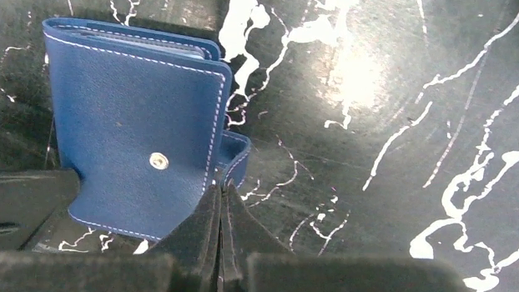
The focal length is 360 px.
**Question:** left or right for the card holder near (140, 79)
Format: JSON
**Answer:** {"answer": "left"}

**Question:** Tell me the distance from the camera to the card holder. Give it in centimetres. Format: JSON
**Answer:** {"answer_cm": 14.3}

